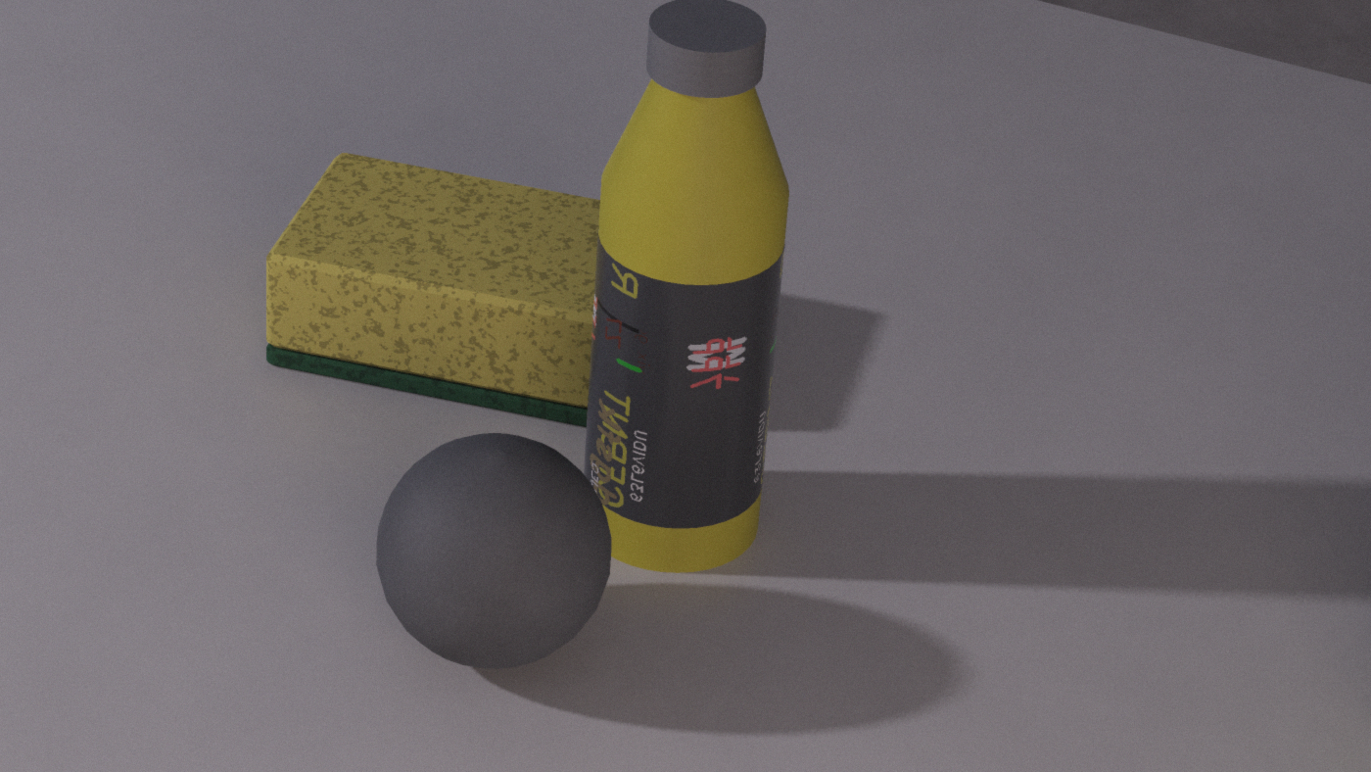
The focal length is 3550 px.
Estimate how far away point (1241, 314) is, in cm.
110.3
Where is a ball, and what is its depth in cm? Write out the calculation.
Position in the image: (494, 551)
Opposite edges: (493, 433), (493, 668)
Apparent size = 668 - 433 = 235 px
Physical size ≈ 6.0 cm
Distance = focal length × physical size / apparent size = 3550 × 6.0 / 235 = 90.6 cm
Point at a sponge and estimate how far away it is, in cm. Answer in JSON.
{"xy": [439, 287], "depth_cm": 101.5}
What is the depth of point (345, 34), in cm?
121.8
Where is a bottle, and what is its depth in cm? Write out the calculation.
Position in the image: (687, 298)
Opposite edges: (595, 279), (779, 291)
Apparent size = √((779 - 595)² + (291 - 279)²) = 184 px
Physical size ≈ 4.9 cm
Distance = focal length × physical size / apparent size = 3550 × 4.9 / 184 = 94.5 cm
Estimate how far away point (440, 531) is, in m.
0.90
